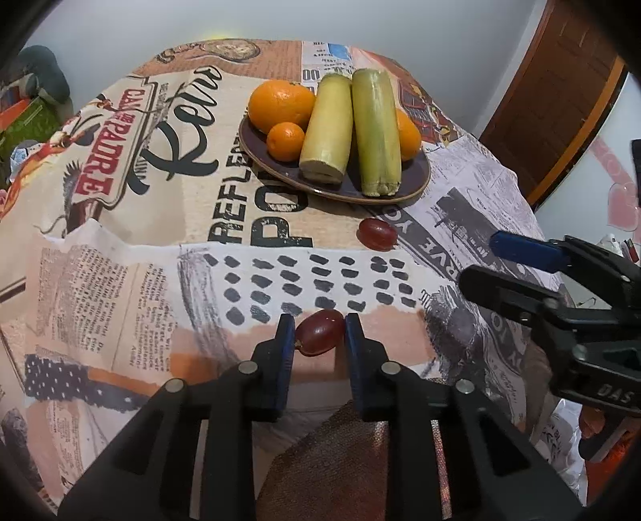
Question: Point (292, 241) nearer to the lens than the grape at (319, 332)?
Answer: no

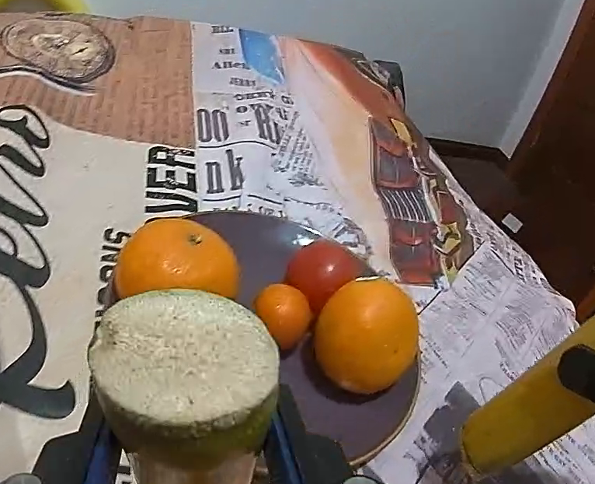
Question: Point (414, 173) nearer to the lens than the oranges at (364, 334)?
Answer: no

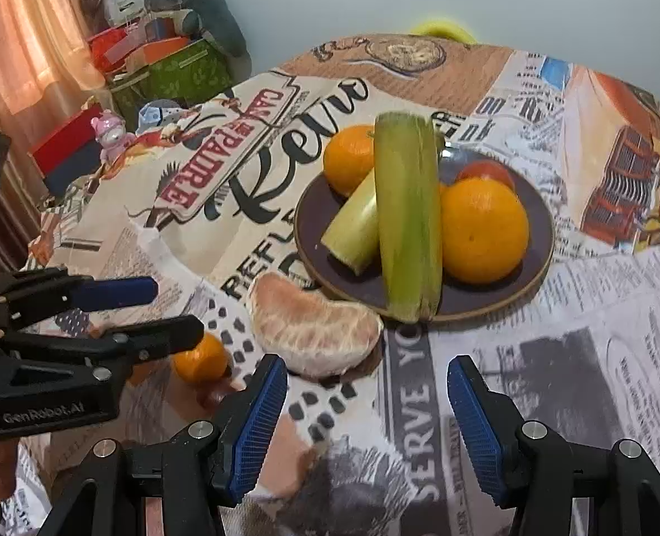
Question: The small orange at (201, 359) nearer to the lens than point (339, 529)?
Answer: no

